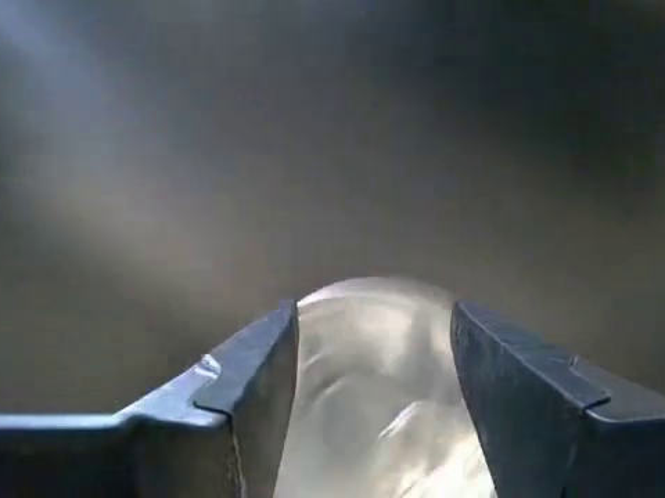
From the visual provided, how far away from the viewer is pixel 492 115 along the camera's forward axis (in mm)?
177

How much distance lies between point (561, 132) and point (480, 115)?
1.28 inches

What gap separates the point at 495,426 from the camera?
0.272 feet

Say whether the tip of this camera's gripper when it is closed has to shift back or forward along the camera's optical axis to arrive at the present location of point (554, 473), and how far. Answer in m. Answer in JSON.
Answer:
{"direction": "back", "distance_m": 0.044}

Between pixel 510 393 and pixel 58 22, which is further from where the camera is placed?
pixel 58 22

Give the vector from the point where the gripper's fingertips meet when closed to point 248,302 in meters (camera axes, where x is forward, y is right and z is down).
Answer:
(0.056, -0.043, 0.001)

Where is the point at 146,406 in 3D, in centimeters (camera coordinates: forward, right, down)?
(6.1, -2.5, 2.1)

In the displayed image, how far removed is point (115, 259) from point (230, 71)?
0.087 meters

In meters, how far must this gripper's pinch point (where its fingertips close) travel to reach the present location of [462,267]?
0.068

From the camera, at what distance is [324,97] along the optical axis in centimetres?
18.1

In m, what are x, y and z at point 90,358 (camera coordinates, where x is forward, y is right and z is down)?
(0.161, -0.085, 0.039)

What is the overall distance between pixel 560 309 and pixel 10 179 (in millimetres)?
213

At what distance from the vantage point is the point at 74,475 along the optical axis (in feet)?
0.118

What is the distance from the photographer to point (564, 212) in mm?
169

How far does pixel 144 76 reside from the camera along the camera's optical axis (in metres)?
0.185

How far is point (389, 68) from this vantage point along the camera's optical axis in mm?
182

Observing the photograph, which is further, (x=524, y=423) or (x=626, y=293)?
(x=626, y=293)

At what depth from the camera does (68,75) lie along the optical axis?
185mm

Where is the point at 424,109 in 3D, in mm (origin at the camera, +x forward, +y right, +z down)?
(178, 36, -55)

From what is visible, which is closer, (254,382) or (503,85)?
(254,382)

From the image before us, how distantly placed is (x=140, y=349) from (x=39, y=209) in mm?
67

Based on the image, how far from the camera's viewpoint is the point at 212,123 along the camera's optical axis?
0.590ft

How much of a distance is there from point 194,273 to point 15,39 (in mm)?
127

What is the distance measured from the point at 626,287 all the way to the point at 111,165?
200 millimetres

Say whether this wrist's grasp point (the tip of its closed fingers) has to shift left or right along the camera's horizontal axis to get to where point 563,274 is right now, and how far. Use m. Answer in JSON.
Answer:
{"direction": "right", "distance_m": 0.072}
